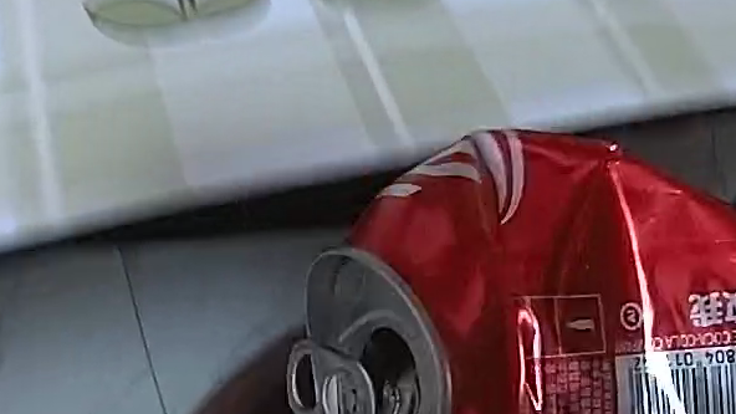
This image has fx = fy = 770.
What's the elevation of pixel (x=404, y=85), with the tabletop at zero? 0 millimeters
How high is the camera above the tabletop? 115 millimeters
